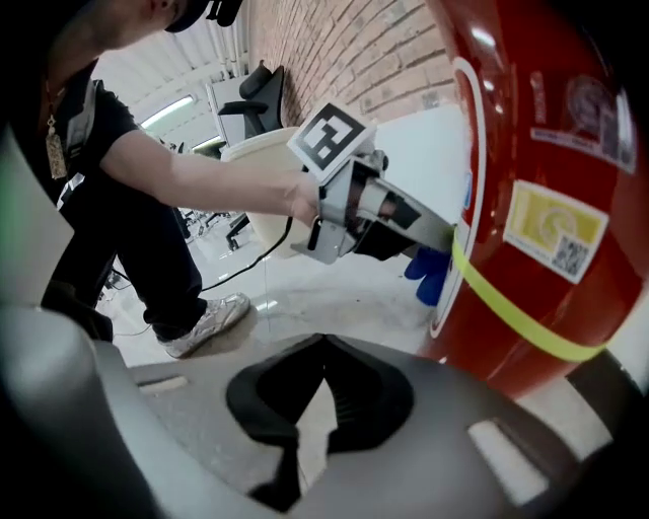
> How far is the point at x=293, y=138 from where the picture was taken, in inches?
4.9 inches
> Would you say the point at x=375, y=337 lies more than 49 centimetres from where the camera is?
no
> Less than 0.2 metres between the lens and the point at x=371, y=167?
yes
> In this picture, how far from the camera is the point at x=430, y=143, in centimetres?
23.3 centimetres
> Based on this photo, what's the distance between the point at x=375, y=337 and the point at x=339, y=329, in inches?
2.7 inches
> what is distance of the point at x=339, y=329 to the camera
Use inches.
10.7 inches
